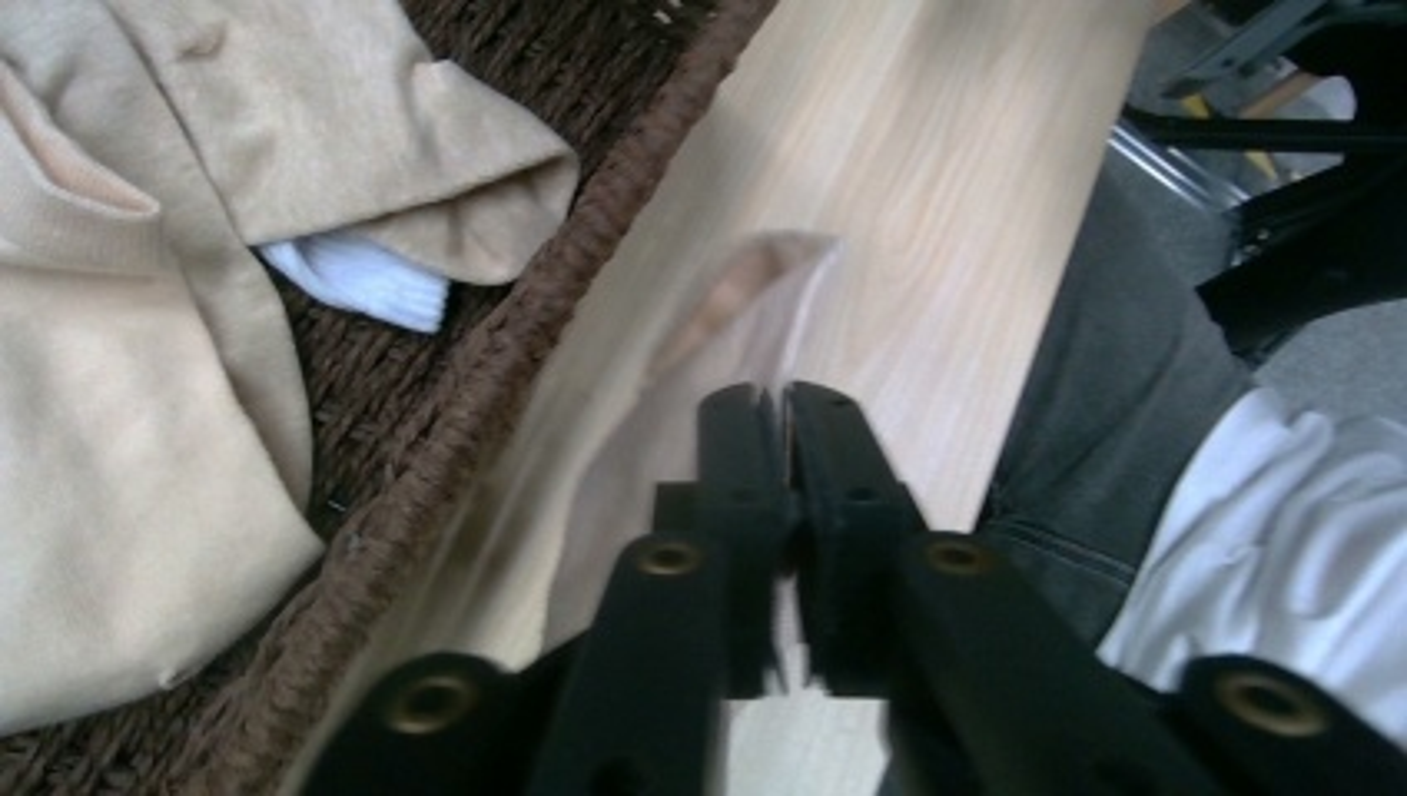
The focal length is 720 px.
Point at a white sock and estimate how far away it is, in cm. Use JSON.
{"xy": [360, 276], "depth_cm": 19.8}
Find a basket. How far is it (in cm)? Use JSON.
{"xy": [612, 64], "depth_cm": 24.1}
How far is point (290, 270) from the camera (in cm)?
19.3
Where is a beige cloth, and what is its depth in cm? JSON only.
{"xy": [350, 134], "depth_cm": 18.8}
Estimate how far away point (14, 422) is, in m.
0.160
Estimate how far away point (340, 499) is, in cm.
19.7
